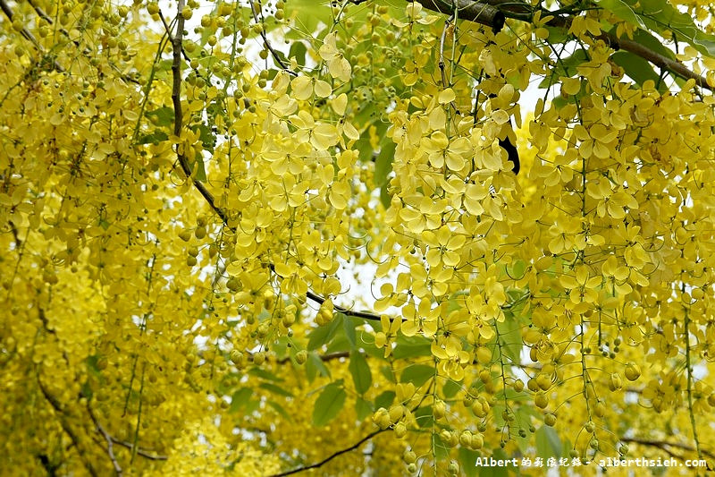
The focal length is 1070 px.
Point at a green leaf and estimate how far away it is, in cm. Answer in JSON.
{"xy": [637, 68], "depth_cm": 167.0}
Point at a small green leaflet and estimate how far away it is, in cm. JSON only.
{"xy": [329, 404], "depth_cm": 216.7}
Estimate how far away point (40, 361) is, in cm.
264.0
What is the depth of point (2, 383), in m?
2.796
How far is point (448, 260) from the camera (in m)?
1.381
